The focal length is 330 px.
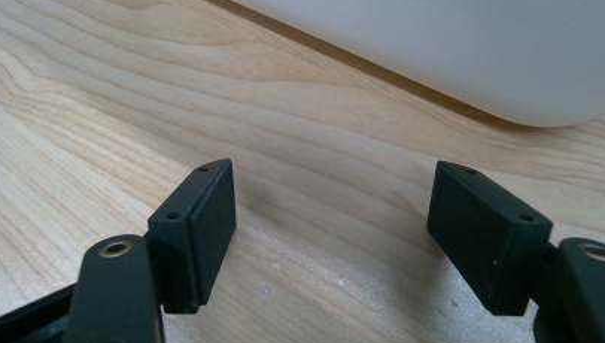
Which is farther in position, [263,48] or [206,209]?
[263,48]

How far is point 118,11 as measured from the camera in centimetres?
15.9

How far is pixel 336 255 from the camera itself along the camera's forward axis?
0.10 m

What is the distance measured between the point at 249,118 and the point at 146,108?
42mm

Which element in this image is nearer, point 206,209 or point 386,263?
point 206,209

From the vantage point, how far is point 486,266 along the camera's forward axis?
69 mm

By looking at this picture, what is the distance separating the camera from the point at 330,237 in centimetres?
10.2

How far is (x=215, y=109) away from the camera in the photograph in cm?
12.8

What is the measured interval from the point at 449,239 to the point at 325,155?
0.05 m

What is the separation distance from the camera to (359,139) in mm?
121

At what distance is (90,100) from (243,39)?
6.9 centimetres

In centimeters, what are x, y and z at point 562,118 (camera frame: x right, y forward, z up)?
(8.8, 10.7, 1.8)

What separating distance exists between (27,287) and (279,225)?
3.00 inches

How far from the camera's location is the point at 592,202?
10.7cm

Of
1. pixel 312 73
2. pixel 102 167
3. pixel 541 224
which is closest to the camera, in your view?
pixel 541 224

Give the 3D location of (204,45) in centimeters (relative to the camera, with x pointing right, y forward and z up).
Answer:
(-4.4, 14.6, 5.7)

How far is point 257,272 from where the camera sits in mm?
97
